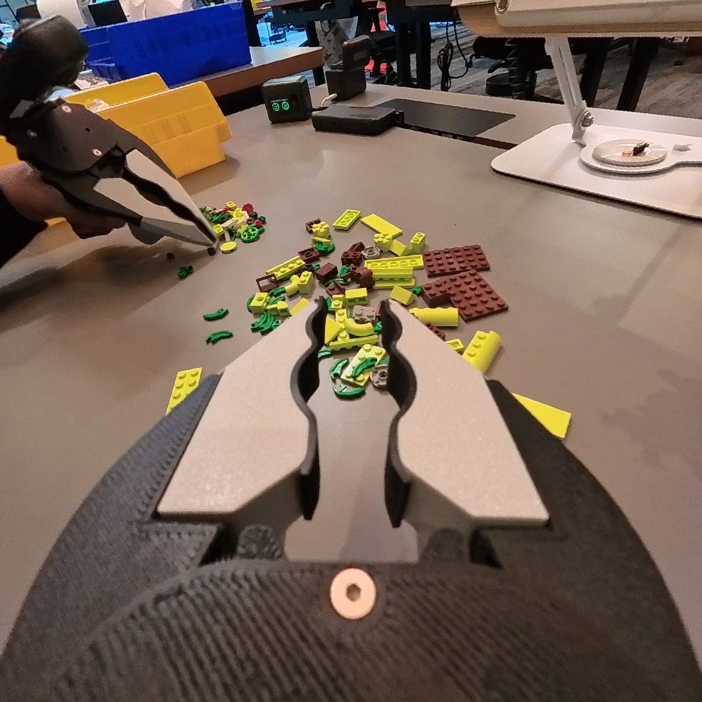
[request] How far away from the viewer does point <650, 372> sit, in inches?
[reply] Approximately 8.0 inches.
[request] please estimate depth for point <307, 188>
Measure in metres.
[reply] That's 0.443 metres.
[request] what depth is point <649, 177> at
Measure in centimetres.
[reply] Estimated at 33.6 centimetres.
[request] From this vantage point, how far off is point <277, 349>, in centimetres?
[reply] It's roughly 10.4 centimetres from the lens.
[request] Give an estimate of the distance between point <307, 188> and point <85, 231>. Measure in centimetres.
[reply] It comes to 23.5 centimetres.
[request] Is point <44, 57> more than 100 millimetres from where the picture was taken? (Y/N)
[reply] Y
